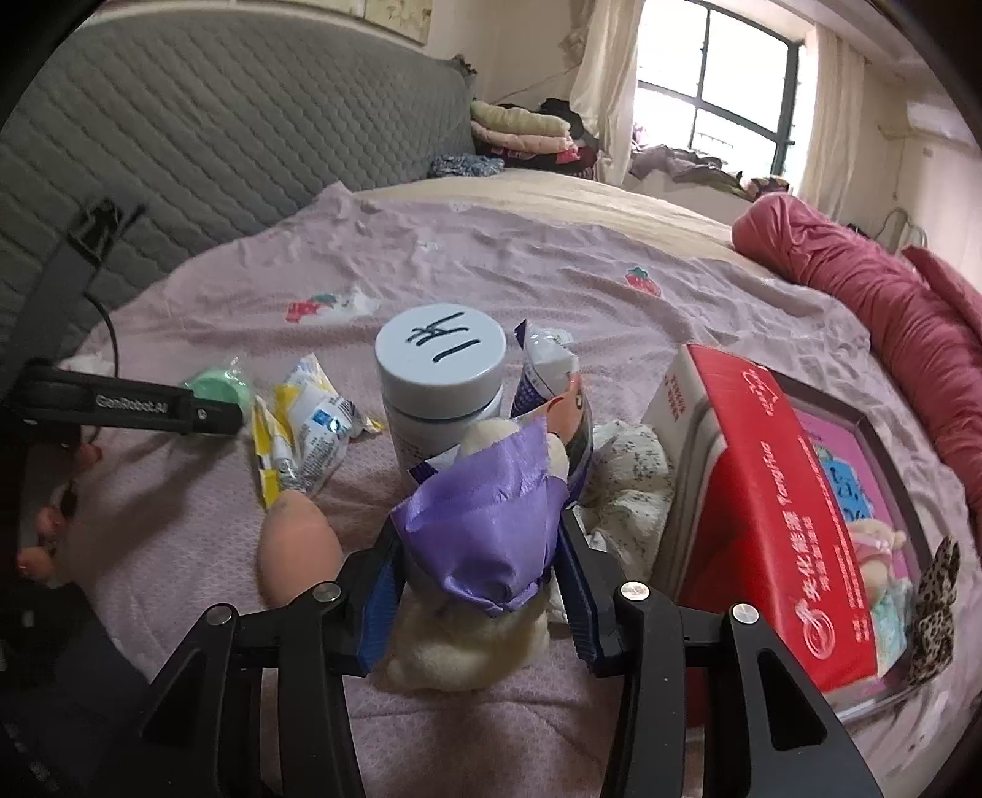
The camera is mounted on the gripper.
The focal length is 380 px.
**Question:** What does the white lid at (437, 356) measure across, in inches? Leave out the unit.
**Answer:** 1.8

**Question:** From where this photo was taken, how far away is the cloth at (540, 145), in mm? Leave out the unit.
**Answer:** 1476

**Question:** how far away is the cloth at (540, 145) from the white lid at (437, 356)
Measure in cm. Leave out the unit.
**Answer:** 190.4

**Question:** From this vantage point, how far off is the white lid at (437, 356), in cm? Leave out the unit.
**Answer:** 13.1

